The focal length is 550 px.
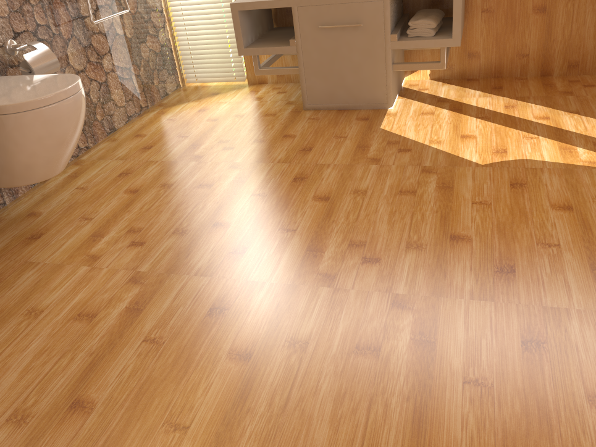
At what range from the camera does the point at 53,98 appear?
1853mm

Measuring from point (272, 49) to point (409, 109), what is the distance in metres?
0.77

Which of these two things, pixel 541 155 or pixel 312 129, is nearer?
pixel 541 155

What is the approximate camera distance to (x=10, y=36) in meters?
2.28

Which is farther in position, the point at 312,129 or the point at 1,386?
the point at 312,129

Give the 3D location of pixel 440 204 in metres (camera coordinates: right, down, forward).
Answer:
(0.50, -0.07, 1.93)

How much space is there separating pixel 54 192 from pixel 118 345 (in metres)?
1.19

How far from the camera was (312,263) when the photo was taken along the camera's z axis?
5.61ft

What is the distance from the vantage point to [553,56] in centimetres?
293

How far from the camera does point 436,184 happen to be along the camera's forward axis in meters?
2.06

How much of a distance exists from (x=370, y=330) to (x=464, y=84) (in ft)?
6.73

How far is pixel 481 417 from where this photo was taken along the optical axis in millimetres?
1151

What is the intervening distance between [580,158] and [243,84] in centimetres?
212

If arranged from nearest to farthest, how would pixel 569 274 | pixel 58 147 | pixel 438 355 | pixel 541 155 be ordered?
pixel 438 355 → pixel 569 274 → pixel 58 147 → pixel 541 155

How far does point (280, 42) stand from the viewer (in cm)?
291

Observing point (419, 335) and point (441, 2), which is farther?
point (441, 2)

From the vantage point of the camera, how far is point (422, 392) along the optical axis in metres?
1.23

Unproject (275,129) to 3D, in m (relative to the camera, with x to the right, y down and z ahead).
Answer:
(-0.12, -0.47, 2.76)

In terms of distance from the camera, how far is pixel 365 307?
1.50 m

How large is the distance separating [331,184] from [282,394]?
106 centimetres

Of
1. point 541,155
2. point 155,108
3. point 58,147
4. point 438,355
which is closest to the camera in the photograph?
point 438,355

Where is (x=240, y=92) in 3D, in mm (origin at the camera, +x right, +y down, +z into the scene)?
(-356, -813, 3390)

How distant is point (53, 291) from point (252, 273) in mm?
640
